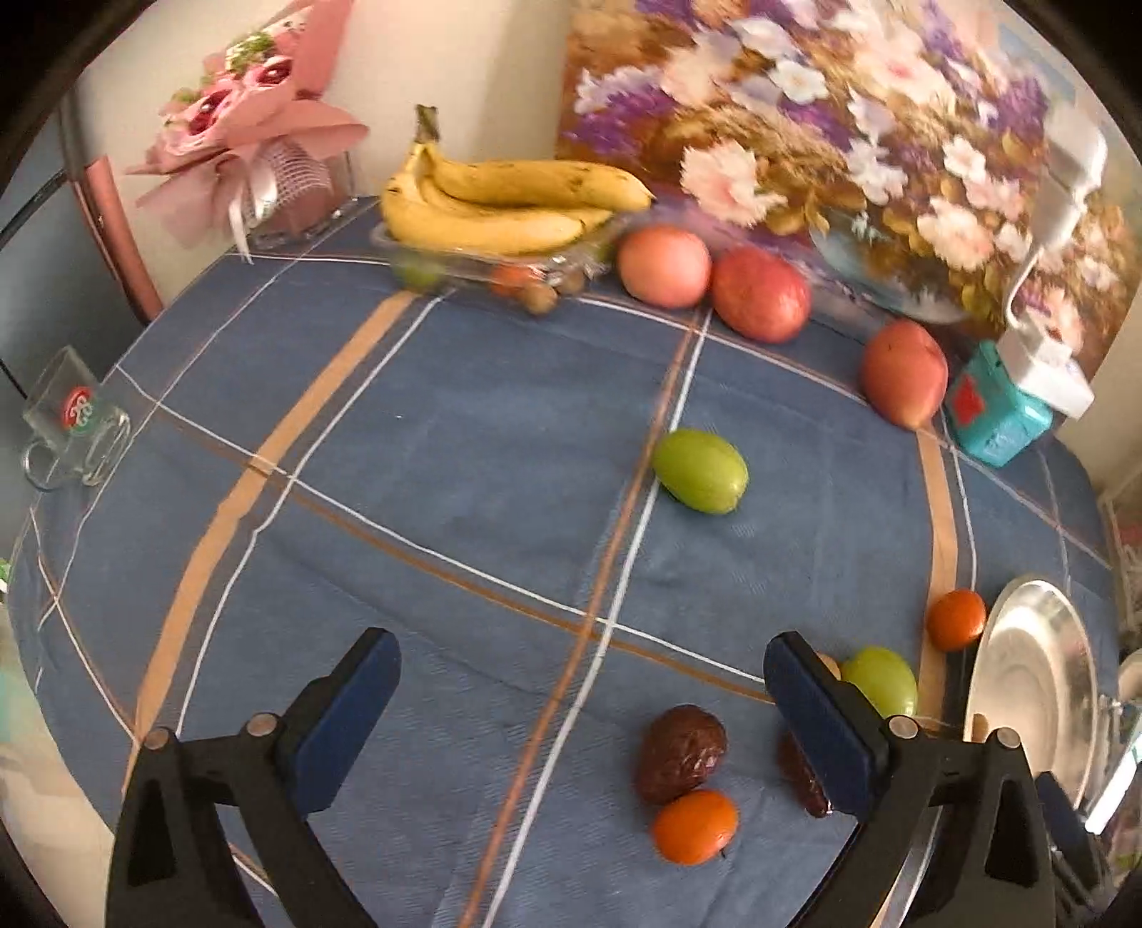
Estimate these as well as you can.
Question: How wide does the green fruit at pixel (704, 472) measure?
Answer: Approximately 4.9 centimeters

